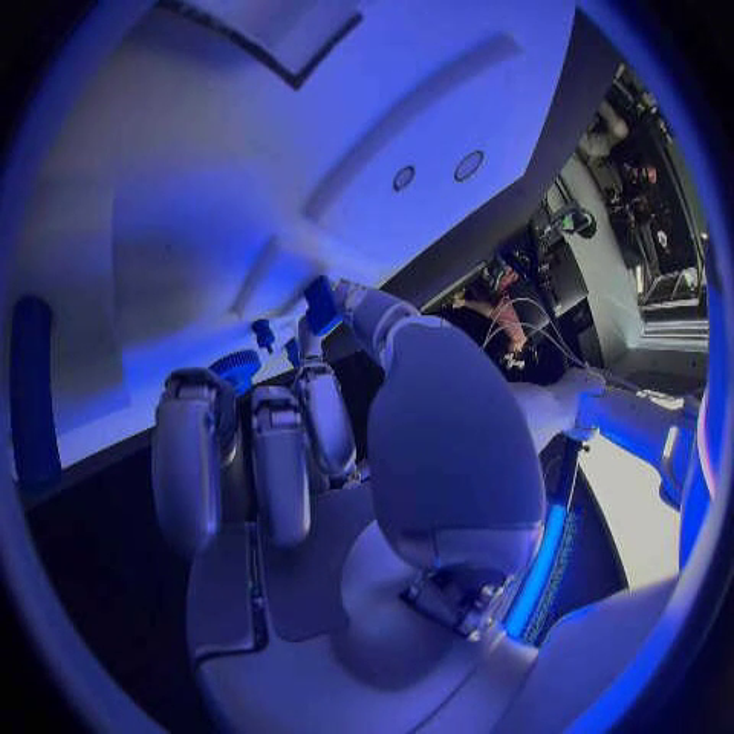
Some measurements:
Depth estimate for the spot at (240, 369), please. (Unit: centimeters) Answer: 15.9
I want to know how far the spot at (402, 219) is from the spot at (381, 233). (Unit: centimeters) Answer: 1.6
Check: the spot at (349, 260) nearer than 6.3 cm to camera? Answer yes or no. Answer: no
